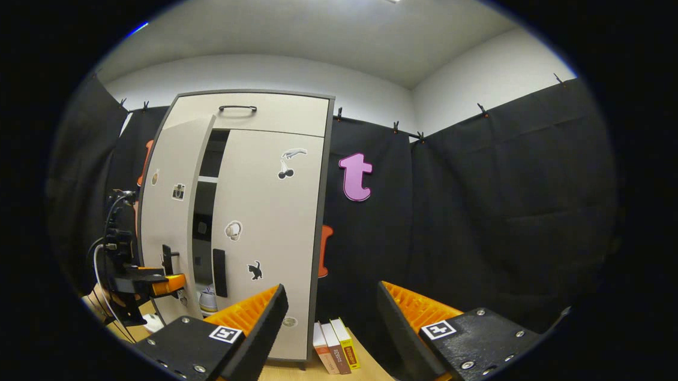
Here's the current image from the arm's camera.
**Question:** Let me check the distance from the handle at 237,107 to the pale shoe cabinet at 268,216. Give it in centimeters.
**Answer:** About 36.9 centimeters, straight-line.

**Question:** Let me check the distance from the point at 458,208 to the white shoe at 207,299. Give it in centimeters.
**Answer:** About 112.1 centimeters, straight-line.

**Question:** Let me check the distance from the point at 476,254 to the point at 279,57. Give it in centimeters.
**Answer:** About 260.1 centimeters, straight-line.

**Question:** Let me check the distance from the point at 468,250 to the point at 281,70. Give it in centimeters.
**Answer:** About 230.0 centimeters, straight-line.

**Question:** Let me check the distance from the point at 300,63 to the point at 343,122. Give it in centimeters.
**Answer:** About 139.5 centimeters, straight-line.

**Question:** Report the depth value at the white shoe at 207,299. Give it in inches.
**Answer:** It's 15.0 inches away.

